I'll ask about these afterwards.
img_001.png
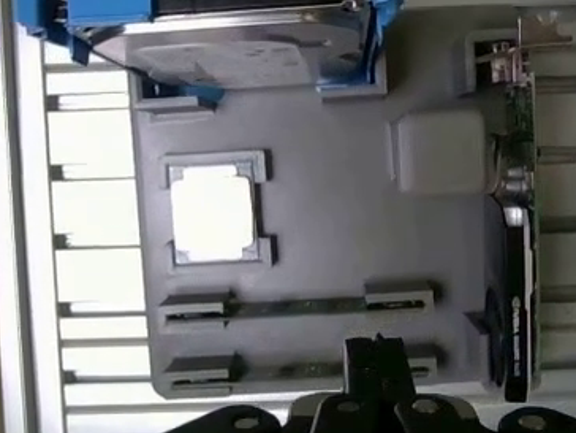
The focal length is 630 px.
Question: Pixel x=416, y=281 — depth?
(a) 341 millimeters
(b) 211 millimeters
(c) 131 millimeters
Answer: a

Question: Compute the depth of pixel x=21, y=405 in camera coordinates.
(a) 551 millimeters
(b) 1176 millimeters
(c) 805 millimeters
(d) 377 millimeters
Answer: d

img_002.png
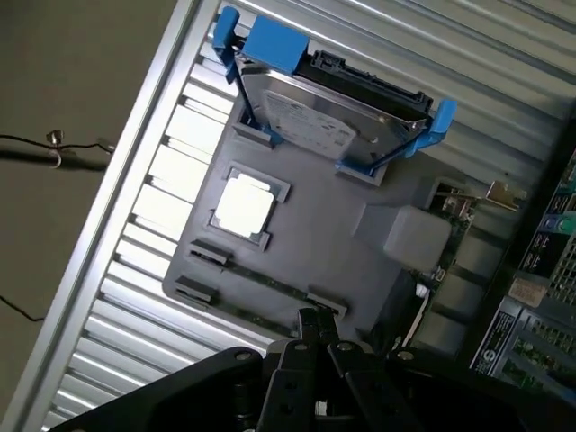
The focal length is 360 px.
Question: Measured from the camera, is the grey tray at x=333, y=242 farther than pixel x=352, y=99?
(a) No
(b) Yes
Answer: b

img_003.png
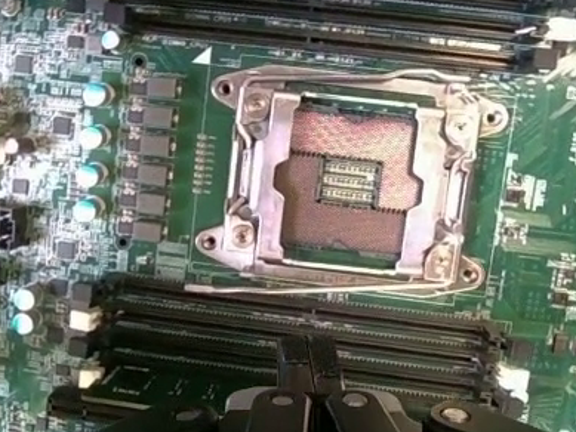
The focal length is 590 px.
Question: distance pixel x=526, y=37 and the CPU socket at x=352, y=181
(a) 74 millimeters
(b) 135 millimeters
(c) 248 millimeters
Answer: a

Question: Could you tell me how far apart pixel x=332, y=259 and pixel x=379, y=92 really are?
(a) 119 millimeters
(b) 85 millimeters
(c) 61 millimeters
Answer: c

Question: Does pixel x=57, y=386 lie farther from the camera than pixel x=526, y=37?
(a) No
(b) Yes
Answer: b

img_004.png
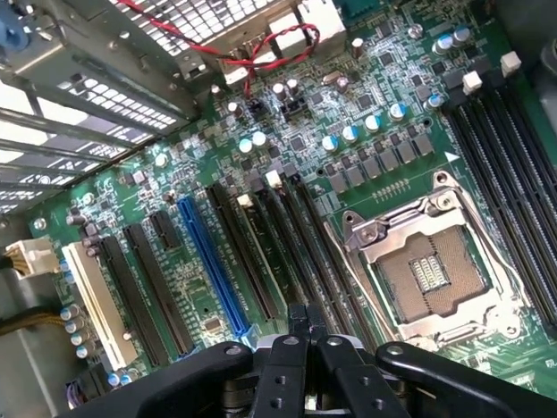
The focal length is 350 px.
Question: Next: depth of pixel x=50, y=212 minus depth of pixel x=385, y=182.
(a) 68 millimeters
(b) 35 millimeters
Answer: b

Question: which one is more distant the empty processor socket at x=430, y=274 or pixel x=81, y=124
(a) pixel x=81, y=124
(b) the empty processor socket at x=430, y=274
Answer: b

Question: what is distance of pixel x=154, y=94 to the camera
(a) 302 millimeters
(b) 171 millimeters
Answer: b

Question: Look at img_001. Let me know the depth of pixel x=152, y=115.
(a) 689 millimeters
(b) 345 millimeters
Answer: b

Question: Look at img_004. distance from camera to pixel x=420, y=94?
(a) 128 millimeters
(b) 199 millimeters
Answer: b

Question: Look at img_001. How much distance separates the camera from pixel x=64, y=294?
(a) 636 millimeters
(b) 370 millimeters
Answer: b

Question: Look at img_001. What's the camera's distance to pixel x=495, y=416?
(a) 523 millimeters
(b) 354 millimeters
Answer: b

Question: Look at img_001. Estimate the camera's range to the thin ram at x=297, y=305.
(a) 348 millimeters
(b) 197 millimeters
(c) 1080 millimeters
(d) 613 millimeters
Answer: a

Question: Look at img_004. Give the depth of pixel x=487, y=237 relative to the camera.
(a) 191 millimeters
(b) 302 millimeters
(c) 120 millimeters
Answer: a

